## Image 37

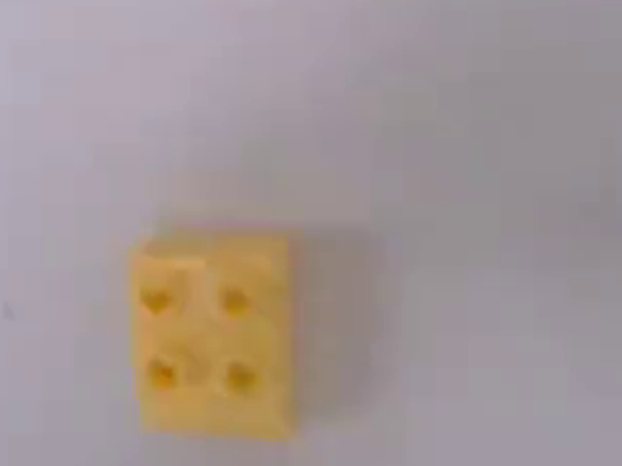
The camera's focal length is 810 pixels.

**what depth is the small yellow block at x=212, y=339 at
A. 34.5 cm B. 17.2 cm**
B.

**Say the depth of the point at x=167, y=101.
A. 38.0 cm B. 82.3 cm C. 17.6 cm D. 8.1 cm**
C.

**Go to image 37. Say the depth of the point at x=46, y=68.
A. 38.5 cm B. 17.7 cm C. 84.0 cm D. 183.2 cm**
B.

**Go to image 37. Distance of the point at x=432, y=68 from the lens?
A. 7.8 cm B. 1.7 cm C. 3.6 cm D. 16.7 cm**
D.

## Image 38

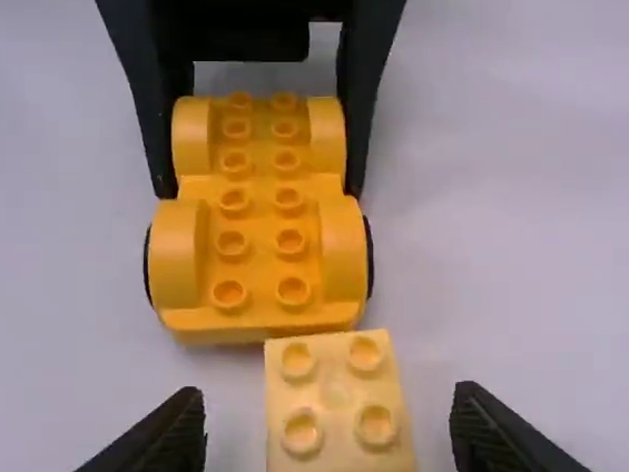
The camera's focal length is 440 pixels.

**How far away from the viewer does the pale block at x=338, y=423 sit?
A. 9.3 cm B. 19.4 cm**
A.

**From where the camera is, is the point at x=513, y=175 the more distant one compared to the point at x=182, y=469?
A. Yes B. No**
A.

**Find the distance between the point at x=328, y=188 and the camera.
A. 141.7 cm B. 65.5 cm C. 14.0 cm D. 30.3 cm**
C.

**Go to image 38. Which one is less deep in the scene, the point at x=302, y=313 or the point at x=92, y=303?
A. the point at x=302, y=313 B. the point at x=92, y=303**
A.

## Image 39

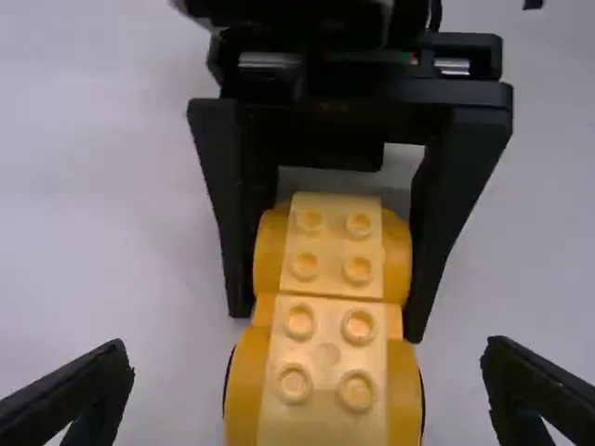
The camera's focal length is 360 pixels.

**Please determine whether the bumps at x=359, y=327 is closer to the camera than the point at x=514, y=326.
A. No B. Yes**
B.

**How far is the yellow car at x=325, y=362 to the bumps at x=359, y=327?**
1.5 cm.

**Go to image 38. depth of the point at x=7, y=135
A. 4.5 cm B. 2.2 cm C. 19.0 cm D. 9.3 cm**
C.

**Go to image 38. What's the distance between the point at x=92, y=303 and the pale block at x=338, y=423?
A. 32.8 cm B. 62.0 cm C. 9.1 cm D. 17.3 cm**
C.

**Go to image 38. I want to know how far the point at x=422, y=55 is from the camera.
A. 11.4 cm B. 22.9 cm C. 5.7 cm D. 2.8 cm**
B.

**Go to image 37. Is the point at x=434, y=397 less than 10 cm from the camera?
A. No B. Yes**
A.

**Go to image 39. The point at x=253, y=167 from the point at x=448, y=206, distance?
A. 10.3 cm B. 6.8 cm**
B.

